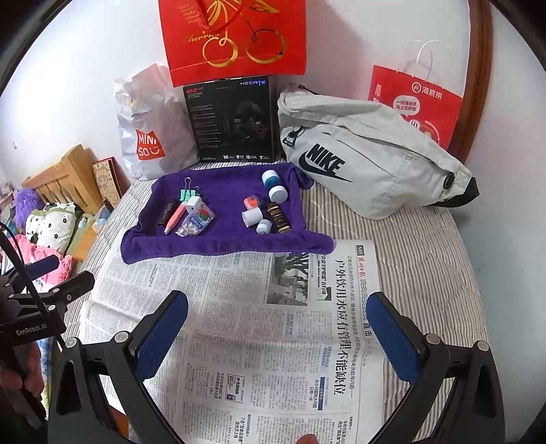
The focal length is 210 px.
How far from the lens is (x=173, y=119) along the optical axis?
417mm

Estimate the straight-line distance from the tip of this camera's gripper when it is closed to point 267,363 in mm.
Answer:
171

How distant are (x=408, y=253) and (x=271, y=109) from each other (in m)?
0.42

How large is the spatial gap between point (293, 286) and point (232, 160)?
1.271 ft

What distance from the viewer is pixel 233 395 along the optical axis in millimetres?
208

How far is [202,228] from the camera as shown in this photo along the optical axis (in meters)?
0.38

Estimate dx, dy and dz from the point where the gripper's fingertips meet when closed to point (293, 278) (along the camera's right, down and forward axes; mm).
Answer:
(24, 36, 195)

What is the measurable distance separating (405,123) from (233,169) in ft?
1.23

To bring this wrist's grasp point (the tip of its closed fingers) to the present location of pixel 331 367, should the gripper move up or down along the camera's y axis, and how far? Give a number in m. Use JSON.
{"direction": "down", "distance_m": 0.141}

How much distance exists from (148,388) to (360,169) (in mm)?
500

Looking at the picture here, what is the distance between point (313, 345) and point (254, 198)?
28.6 cm

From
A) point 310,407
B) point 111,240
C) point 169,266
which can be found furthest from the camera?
point 111,240

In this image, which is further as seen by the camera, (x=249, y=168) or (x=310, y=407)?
(x=249, y=168)

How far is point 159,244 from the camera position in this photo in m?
0.34

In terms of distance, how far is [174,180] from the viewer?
46.8cm

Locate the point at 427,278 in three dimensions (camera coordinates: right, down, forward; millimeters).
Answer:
(270, 83, 303)

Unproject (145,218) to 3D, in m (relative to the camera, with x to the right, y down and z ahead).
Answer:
(-0.283, -0.031, 0.384)

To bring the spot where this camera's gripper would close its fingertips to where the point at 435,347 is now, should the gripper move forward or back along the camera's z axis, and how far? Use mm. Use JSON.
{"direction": "back", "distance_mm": 74}

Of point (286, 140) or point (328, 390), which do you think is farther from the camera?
point (286, 140)

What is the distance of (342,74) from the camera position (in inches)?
15.61

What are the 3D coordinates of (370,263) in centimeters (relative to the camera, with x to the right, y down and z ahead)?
(15.4, 5.2, 32.3)

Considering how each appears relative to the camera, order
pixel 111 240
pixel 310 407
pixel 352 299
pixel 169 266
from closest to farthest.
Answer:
pixel 310 407 < pixel 352 299 < pixel 169 266 < pixel 111 240

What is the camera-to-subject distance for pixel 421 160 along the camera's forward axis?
26.1cm

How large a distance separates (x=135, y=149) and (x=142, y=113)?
4.98 inches

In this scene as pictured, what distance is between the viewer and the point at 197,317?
11.18 inches

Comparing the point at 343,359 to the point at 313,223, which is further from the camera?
the point at 313,223

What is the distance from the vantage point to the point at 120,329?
0.825ft
